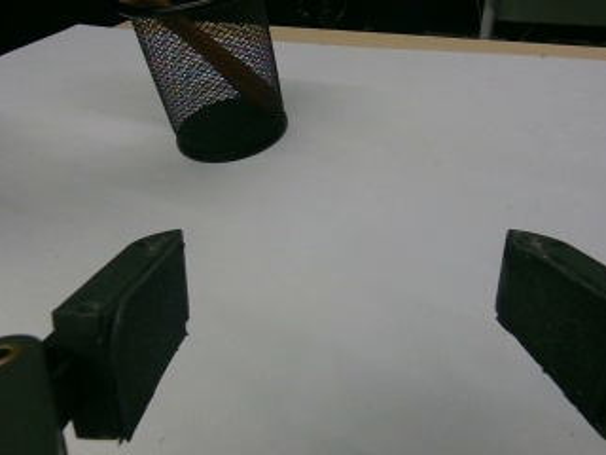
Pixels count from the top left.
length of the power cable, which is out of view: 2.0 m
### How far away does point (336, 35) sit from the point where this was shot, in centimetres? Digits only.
48.4

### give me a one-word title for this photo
gripper

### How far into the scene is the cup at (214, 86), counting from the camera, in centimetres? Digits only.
24.6

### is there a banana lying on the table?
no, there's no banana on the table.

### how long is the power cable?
the power cable is 2.0 m long.

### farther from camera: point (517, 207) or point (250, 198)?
point (250, 198)

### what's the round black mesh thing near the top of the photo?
a mesh pencil holder

